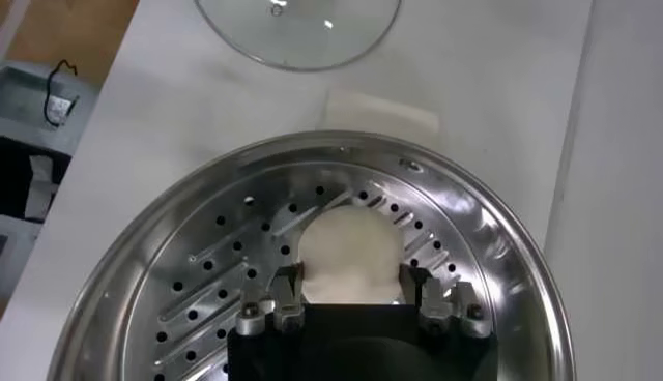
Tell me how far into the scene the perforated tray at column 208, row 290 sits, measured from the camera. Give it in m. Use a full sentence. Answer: Measured from the camera, the perforated tray at column 208, row 290 is 0.245 m away.
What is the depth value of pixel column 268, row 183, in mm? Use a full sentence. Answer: From the viewpoint of this photo, pixel column 268, row 183 is 257 mm away.
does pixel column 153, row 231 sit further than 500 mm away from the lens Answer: no
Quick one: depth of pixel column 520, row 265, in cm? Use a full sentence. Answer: In this image, the depth of pixel column 520, row 265 is roughly 21.5 cm.
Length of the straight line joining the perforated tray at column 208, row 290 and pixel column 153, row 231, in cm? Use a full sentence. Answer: The actual distance between the perforated tray at column 208, row 290 and pixel column 153, row 231 is close to 7.0 cm.
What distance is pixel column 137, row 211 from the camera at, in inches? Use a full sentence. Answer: The distance between the lens and pixel column 137, row 211 is 15.0 in.
